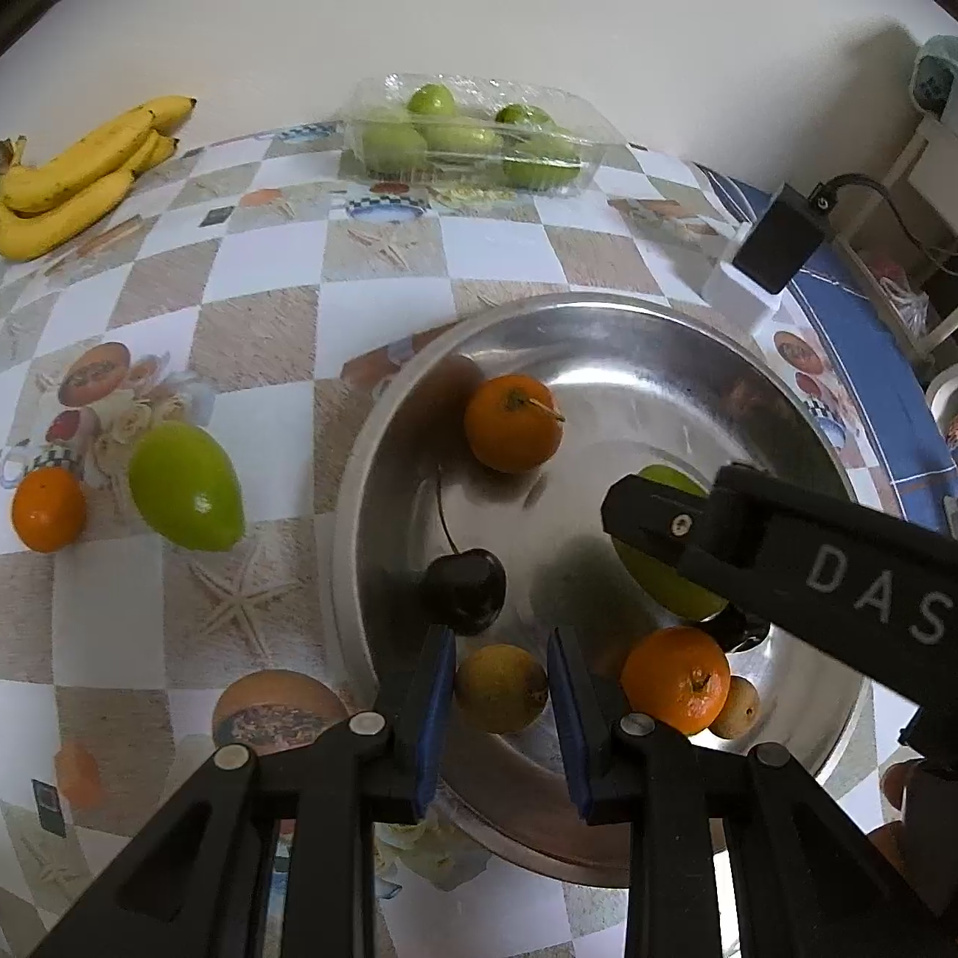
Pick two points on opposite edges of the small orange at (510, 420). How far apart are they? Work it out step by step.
Physical span ≈ 3.6 cm
Endpoints: (490, 379), (534, 467)
Span in the image = √((534 - 490)² + (467 - 379)²) = 98 px
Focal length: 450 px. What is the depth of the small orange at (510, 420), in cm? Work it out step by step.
Depth = focal length × physical span / span in the image = 450 × 3.6 / 98 = 16.5 cm
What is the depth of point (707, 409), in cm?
20.8
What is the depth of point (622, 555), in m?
0.155
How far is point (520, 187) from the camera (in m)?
0.252
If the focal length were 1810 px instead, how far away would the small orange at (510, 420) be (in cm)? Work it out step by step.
Depth = focal length × physical span / span in the image = 1810 × 3.6 / 98 = 66.5 cm
